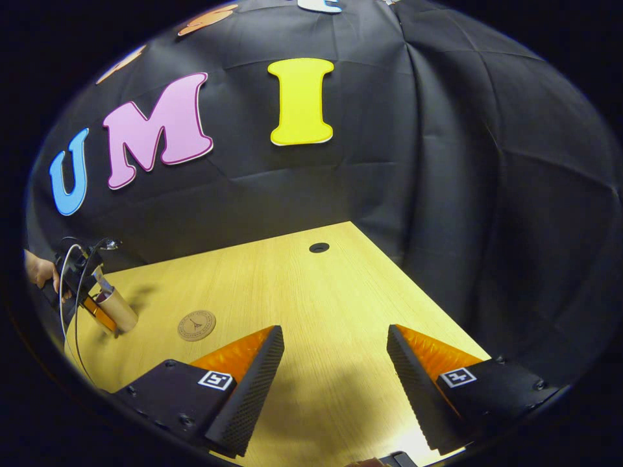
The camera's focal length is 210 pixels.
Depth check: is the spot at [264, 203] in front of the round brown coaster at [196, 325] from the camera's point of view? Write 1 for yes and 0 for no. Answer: 0
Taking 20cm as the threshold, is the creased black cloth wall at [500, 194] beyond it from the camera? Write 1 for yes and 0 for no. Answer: 1
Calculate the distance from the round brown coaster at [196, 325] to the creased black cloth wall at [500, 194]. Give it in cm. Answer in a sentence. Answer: The real-world distance between the round brown coaster at [196, 325] and the creased black cloth wall at [500, 194] is approximately 74cm.
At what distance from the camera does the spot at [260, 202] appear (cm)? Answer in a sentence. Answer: The z-distance from the camera to the spot at [260, 202] is 59cm.
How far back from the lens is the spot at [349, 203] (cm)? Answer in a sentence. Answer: Measured from the camera, the spot at [349, 203] is 65cm away.
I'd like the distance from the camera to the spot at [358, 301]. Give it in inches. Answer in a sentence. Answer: Relative to the camera, the spot at [358, 301] sits at a depth of 13in.
